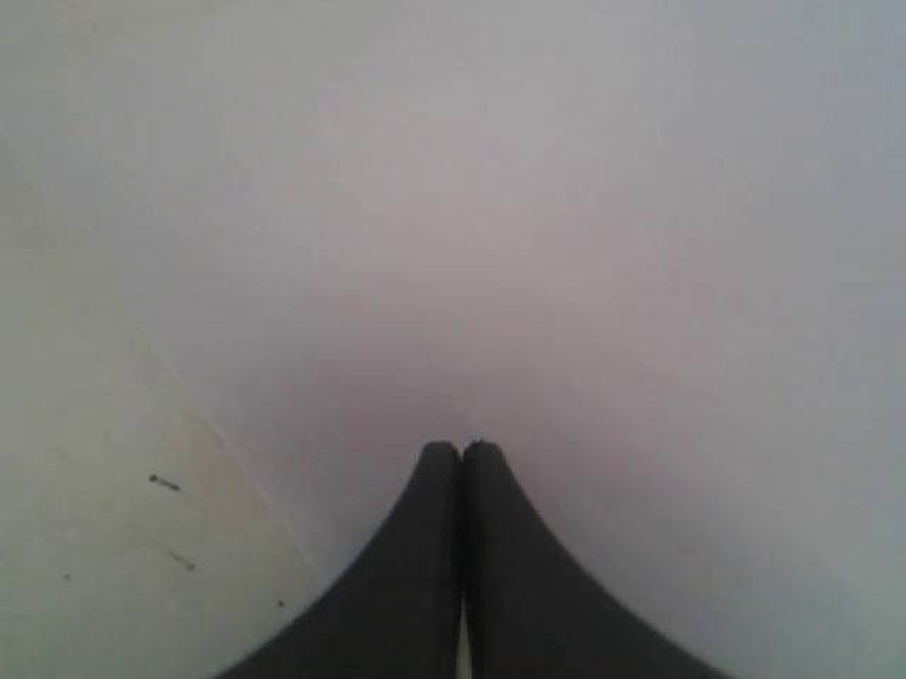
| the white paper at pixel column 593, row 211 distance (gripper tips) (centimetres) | 8.3 |
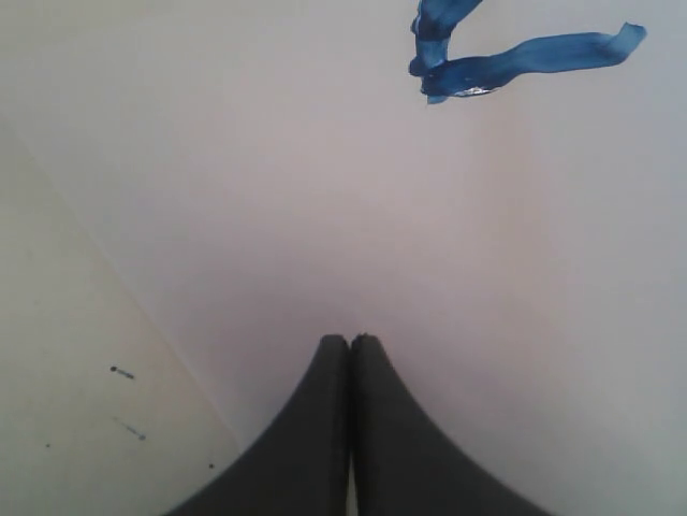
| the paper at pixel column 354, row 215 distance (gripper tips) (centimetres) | 5.2 |
